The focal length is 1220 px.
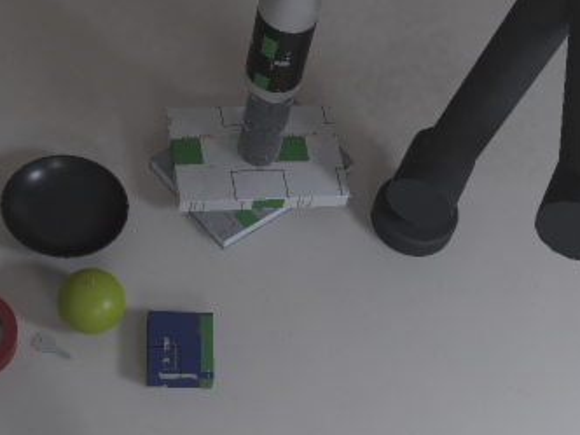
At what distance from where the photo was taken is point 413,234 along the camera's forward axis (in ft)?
4.976

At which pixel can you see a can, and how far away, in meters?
(262, 130), 1.460 meters

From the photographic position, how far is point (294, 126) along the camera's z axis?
1571 millimetres

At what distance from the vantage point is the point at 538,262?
1569 mm

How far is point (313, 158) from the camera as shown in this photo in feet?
5.079

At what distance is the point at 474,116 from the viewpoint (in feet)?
4.380

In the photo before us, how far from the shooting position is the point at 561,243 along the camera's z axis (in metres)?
1.169

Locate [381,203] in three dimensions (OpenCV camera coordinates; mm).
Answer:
(116, -17, 1536)

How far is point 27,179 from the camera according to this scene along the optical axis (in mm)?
1487

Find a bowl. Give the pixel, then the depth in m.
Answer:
[65, 207], 1.491 m

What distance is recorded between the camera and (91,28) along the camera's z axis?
5.443ft

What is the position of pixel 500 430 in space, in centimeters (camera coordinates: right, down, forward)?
(25.0, 25.3, 142.2)
